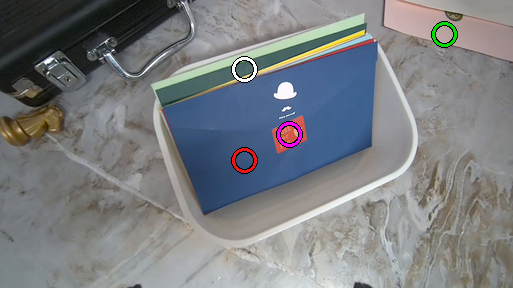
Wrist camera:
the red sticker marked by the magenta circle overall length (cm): 4
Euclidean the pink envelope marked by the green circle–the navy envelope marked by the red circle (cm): 37
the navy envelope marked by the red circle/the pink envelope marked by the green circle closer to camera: navy envelope
